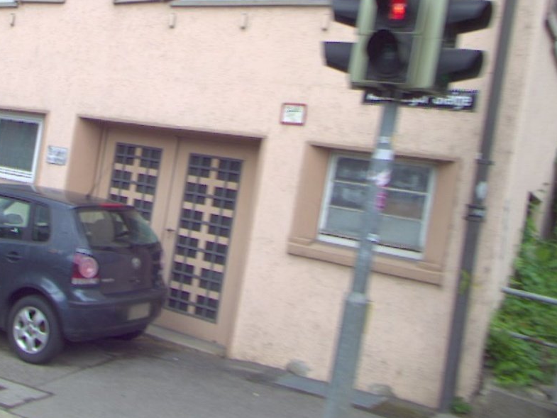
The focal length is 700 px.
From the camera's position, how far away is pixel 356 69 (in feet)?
14.7

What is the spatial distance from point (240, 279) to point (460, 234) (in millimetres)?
2122

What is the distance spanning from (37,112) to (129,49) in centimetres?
161

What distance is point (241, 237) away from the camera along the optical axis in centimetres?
748

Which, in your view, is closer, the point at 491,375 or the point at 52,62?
the point at 491,375

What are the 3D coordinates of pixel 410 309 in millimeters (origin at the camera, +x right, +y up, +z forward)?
(1103, -837, 6422)

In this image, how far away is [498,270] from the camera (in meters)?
6.25

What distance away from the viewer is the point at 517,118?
20.3 ft

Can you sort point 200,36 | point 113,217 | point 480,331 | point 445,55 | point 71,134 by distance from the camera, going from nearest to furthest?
point 445,55 → point 480,331 → point 113,217 → point 200,36 → point 71,134

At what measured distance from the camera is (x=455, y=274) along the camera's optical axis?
6.31m

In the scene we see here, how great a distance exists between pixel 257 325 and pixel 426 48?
345 centimetres

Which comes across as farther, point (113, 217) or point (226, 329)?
point (226, 329)

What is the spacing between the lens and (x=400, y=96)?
14.7 ft

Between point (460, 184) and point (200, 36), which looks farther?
point (200, 36)

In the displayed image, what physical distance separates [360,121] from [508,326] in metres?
2.08

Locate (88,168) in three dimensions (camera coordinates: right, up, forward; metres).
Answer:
(-2.27, 0.47, 8.16)

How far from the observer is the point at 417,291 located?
6420 mm

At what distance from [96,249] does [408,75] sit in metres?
3.00

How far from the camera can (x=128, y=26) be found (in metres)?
7.80

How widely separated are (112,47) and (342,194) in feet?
10.4

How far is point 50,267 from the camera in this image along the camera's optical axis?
5805 millimetres

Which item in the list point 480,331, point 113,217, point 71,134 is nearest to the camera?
point 480,331

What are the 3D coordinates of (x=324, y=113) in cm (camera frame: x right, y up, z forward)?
(41, 87, 683)
